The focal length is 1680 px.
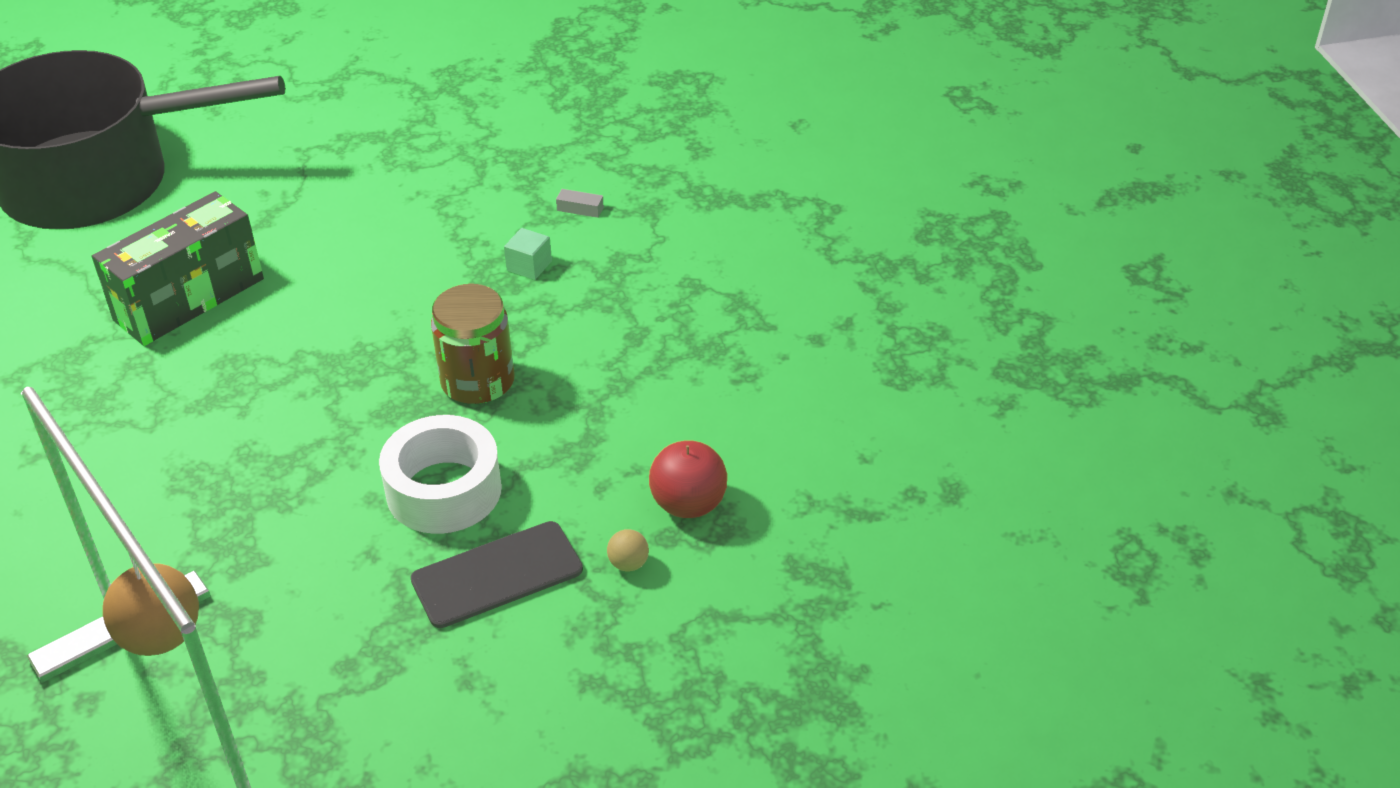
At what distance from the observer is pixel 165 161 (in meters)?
2.023

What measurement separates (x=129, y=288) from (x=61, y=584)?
338 mm

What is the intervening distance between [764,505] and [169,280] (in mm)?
676

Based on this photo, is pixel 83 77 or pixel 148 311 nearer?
pixel 148 311

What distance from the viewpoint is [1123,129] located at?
2.053m

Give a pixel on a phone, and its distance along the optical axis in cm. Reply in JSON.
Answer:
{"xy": [495, 574], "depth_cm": 154.0}

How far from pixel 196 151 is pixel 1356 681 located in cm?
142.3

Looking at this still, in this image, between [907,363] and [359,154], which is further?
[359,154]

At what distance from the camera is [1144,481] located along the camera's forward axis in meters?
1.628

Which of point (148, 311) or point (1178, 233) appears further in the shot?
point (1178, 233)

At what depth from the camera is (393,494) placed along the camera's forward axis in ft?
5.163

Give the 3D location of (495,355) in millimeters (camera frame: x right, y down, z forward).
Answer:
(-204, -38, 1675)

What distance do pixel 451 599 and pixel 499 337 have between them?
28.4cm

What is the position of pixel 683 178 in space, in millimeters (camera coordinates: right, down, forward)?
(-20, -255, 1989)

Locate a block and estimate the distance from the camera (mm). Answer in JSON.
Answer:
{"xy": [579, 203], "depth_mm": 1929}

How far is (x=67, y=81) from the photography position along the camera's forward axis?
201.4 cm

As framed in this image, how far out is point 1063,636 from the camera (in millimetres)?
1493

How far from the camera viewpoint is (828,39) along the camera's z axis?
86.86 inches

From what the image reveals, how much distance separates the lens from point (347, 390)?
1.731 metres
